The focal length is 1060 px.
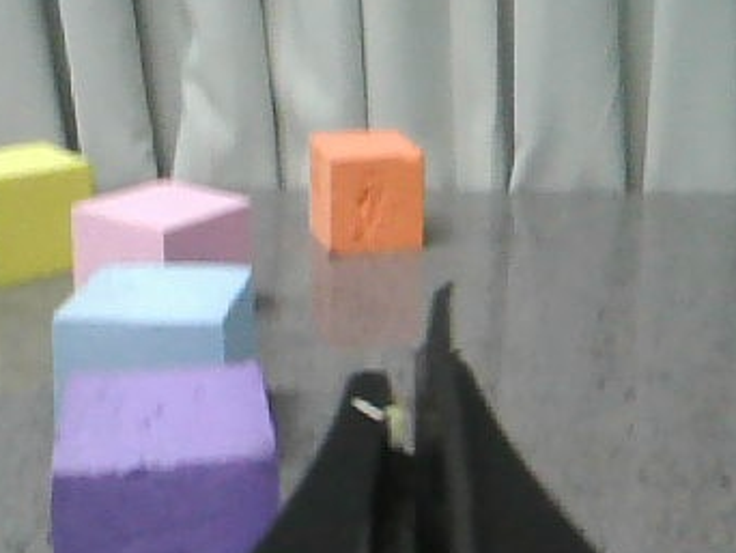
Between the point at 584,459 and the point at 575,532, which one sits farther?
the point at 584,459

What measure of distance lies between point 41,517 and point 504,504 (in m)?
0.31

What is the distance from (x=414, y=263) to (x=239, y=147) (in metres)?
0.22

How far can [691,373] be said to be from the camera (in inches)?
18.72

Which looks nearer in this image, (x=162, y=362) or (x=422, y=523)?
(x=422, y=523)

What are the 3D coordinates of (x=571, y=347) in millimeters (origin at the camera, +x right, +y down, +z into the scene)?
(95, 33, 502)

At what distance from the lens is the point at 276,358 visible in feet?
1.63

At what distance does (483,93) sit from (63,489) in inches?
21.41

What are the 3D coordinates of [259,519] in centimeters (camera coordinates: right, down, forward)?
(-2.9, 6.4, 29.4)

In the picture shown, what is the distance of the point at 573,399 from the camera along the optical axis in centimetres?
45.3

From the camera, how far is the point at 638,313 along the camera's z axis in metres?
0.55

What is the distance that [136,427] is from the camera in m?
0.30

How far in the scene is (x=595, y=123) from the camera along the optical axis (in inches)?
30.19

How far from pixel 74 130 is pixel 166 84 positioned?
0.08 metres

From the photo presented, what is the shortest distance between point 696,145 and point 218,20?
36.1 cm

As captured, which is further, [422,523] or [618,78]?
[618,78]

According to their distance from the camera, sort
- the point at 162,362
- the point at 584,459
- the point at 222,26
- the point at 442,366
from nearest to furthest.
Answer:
the point at 442,366, the point at 162,362, the point at 584,459, the point at 222,26

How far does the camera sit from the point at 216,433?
299 millimetres

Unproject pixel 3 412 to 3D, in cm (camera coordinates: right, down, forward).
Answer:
(-14.8, 5.4, 44.4)

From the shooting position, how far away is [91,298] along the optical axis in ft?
1.29

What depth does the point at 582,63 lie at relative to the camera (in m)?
0.75

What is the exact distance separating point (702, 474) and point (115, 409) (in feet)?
0.70

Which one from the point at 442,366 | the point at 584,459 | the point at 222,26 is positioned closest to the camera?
the point at 442,366
